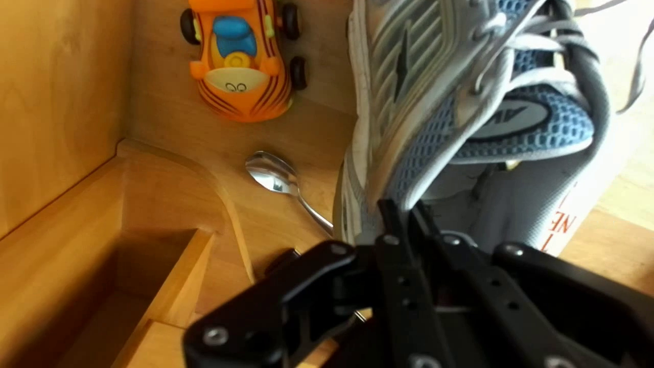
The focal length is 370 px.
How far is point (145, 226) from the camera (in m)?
0.435
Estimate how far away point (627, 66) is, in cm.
32.6
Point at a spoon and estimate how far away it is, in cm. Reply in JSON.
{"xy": [269, 169], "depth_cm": 37.9}
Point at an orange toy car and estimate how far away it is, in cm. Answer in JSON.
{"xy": [246, 81], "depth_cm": 29.4}
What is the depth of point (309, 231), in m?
0.435
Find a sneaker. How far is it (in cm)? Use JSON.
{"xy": [482, 137], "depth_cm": 16.1}
